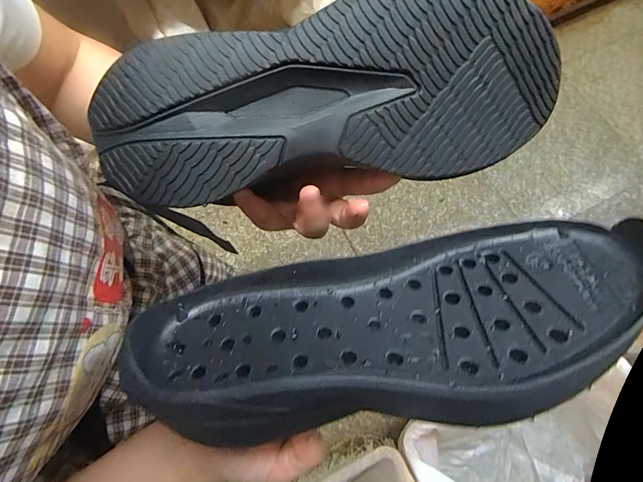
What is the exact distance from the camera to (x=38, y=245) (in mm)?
181

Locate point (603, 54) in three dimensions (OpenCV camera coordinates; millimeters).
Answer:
(1318, -873, 1713)

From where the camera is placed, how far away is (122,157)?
0.692ft

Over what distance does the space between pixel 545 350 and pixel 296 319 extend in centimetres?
13.1

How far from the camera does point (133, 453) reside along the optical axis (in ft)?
0.896

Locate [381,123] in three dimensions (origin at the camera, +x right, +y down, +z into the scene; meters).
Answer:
(0.034, -0.067, 0.209)

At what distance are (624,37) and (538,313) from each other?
2.265 meters

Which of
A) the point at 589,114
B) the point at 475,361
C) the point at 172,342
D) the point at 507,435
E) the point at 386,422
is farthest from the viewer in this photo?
the point at 589,114

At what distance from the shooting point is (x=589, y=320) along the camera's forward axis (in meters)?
0.197

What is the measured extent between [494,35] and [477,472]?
1012 millimetres

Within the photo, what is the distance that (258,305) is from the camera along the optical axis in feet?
0.754

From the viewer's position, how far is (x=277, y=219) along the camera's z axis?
0.278m

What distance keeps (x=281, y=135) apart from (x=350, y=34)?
6.4 cm

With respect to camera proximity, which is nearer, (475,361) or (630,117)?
(475,361)

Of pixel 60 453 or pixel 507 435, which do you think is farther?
pixel 507 435

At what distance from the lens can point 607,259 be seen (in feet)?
0.705

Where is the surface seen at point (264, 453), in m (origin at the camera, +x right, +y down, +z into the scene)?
(-0.036, 0.133, 0.242)

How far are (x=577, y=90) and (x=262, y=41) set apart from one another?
194.5 centimetres

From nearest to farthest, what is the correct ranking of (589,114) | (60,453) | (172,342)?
(172,342), (60,453), (589,114)

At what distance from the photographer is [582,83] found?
1648 millimetres

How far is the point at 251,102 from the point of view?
0.682 feet

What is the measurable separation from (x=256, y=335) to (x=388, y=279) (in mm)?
86

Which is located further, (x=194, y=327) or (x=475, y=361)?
(x=194, y=327)
